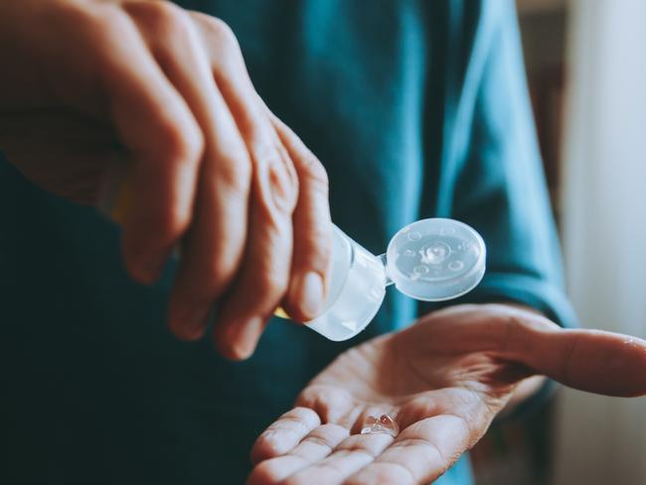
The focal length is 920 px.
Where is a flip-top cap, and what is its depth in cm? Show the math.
Location: (435, 259)
Edges: (386, 264), (485, 255)
Size in pixels = sqrt((485 - 386)^2 + (264 - 255)^2) = 99 px
Actual size ≈ 2.6 cm
Depth = focal length * actual size / size in pixels = 920 * 2.6 / 99 = 24.2 cm
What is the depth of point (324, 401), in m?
0.251
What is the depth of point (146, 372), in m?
0.322
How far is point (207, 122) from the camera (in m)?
0.188
